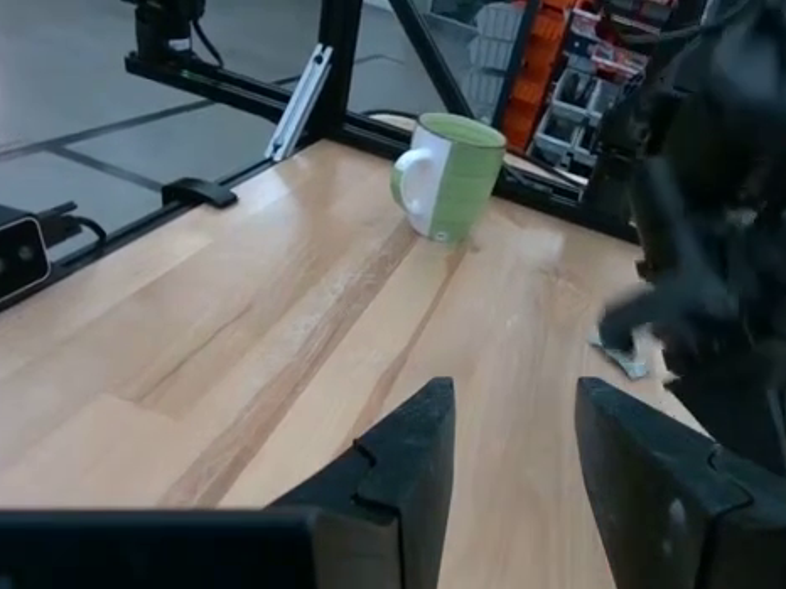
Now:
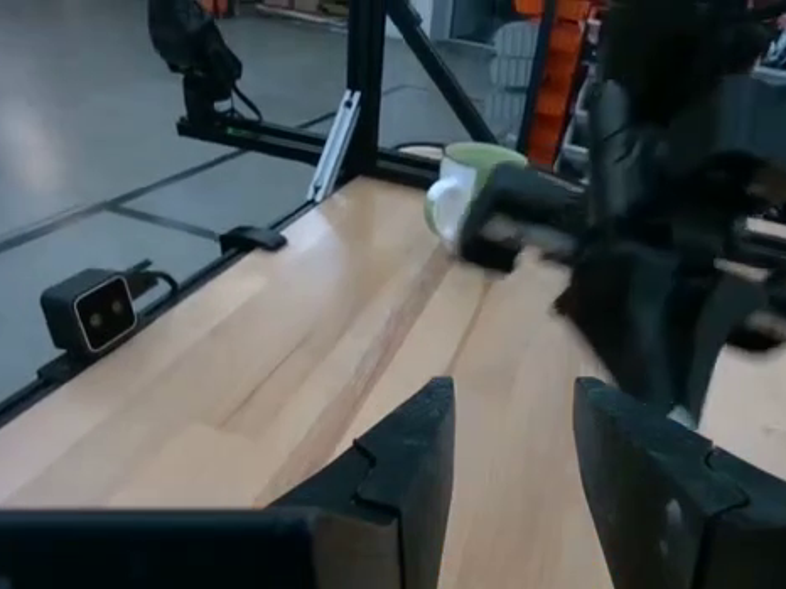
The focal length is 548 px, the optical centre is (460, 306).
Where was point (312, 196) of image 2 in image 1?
[271, 155]
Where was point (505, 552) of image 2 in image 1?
[450, 562]
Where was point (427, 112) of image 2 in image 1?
[402, 83]
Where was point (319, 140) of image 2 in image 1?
[284, 96]
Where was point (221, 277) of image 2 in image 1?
[158, 232]
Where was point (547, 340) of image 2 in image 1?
[513, 331]
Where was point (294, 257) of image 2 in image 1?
[244, 218]
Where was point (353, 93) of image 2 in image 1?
[324, 48]
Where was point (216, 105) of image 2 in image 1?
[172, 43]
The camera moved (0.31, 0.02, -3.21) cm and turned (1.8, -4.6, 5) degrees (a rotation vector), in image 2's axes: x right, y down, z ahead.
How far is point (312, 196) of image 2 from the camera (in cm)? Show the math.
Same point in image 1: (271, 155)
Lens distortion: small
With the camera's turn undone = (271, 155) rotated by (-1.8, 4.6, -5) degrees = (309, 191)
Parallax in y = 191 - 196 = -5 px, too small to triangulate
Depth: about 64.4 cm
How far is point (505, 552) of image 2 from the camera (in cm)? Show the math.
Same point in image 1: (450, 562)
Lens distortion: small
With the camera's turn undone = (450, 562) rotated by (-1.8, 4.6, -5) degrees = (518, 582)
Parallax in y = 582 - 552 = 30 px
Pixels from centre = 582 - 306 = 276 px
Depth = (focal length * move down - pixels from centre * move ahead) / parallax = (548 * 0.02 - 276 * (-3.21)) / 30 = (10.96 - (-885.96)) / 30 = 896.92 / 30 = 29.9 cm
